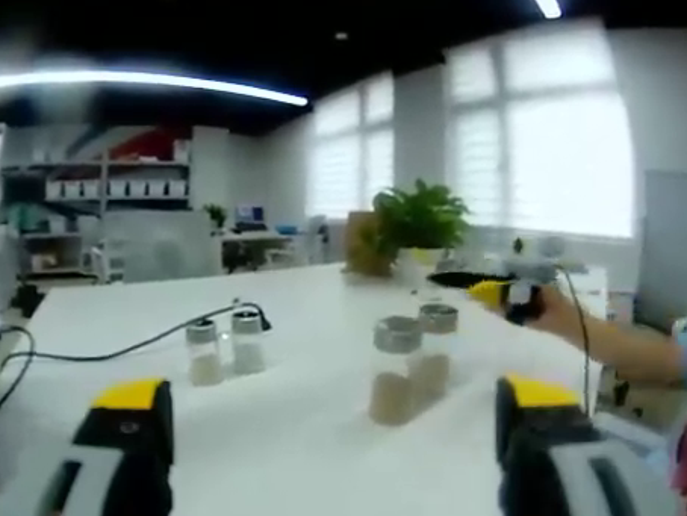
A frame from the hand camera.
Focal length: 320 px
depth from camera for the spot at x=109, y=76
About 2319 mm from the camera.
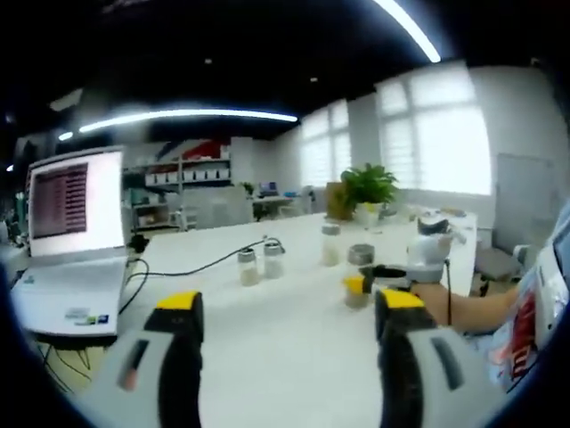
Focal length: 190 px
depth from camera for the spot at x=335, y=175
About 3566 mm from the camera.
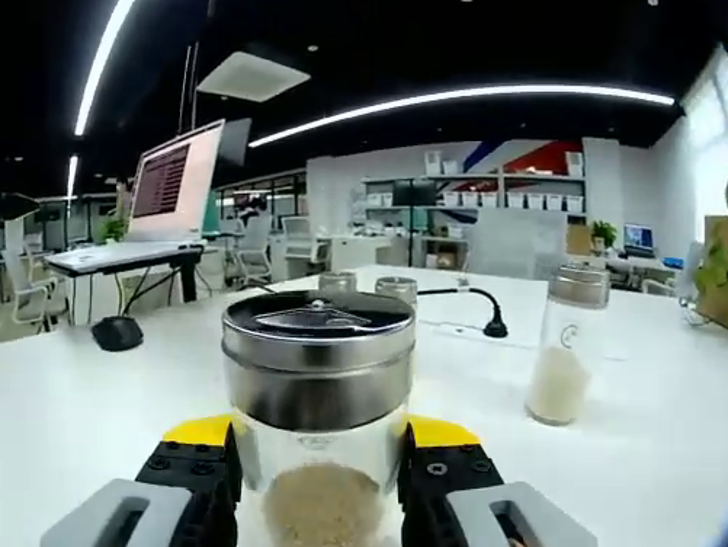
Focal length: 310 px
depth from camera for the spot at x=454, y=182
About 5057 mm from the camera.
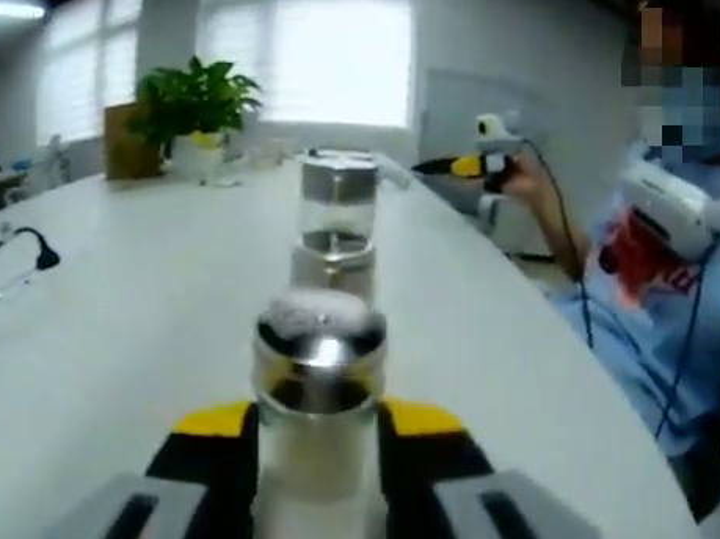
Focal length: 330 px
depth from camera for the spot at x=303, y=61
About 2100 mm from the camera.
